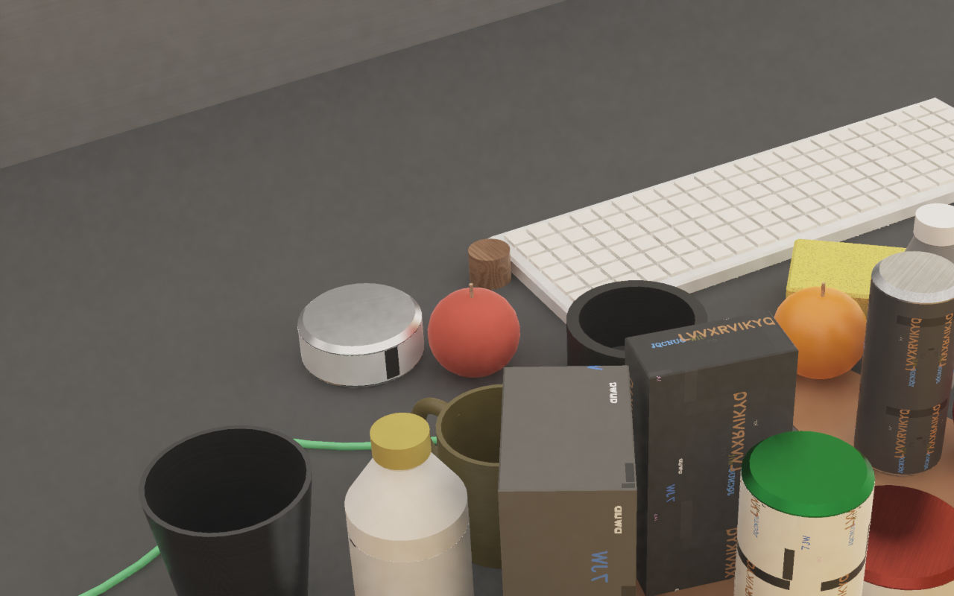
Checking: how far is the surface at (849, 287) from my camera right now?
42.9 inches.
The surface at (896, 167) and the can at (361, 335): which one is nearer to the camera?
The can at (361, 335).
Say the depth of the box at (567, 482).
29.8 inches.
